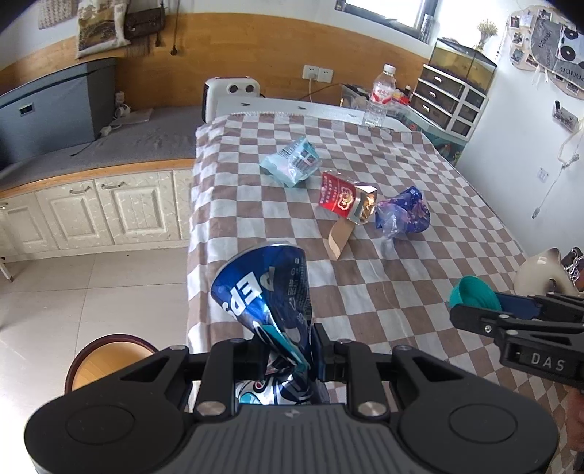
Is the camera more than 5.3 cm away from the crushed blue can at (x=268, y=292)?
Yes

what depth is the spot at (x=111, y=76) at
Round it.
85 cm

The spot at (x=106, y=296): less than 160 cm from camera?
Yes

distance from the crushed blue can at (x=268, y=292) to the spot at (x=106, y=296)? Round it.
121 cm

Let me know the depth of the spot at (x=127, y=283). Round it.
107 cm

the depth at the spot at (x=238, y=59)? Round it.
107 cm

